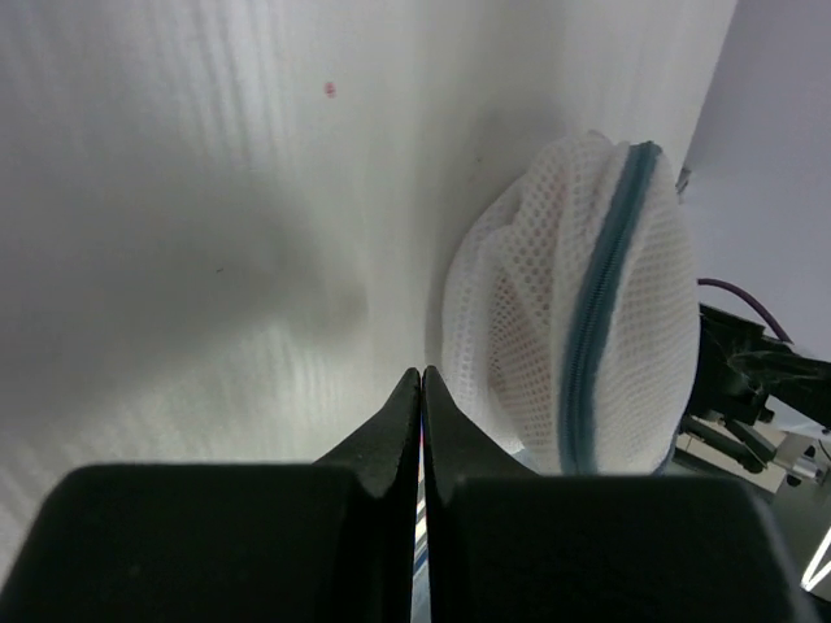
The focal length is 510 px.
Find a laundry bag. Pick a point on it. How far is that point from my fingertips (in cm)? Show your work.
Where the fingertips would meet: pixel (417, 377), depth ≈ 14.9 cm
Laundry bag: pixel (569, 314), depth ≈ 16.5 cm
Forward = object depth − fingertip depth = 16.5 − 14.9 = 1.6 cm
Right of the fingertips ≈ 4.9 cm
Down from the fingertips ≈ -1.8 cm
Total distance = √(forward² + right² + down²) = √(1.6² + 4.9² + (-1.8)²) = 5.5 cm
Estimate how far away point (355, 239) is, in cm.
15.0
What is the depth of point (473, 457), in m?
0.086
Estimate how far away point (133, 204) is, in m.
0.093
